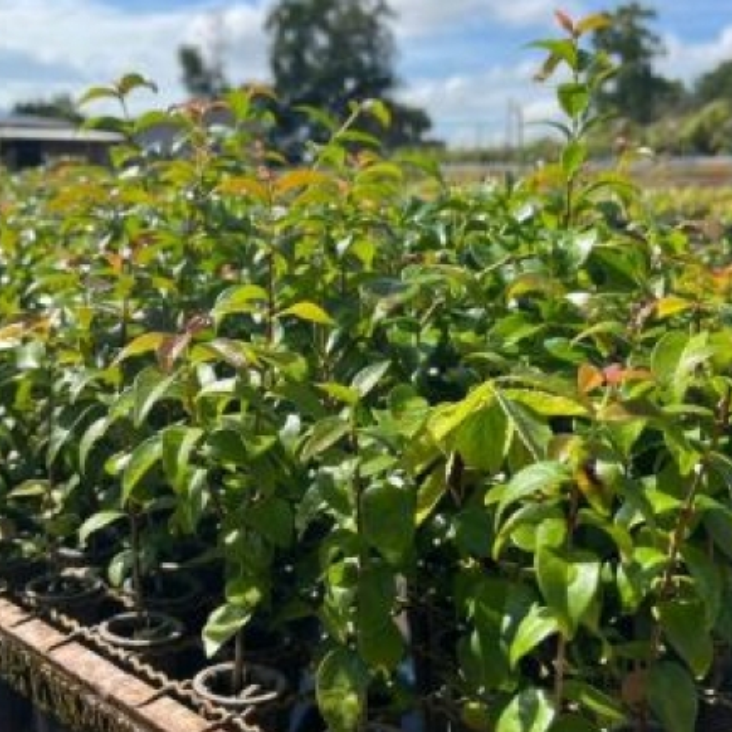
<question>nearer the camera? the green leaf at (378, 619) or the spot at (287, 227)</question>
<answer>The green leaf at (378, 619)</answer>
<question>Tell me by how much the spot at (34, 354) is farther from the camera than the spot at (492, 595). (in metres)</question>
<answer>0.33 metres</answer>
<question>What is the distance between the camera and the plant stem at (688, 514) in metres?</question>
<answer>1.01 metres</answer>
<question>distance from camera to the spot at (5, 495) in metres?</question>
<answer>1.44 metres</answer>
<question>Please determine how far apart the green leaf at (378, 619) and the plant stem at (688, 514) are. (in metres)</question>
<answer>0.20 metres</answer>
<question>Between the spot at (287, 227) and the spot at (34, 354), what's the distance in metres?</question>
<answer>0.23 metres</answer>
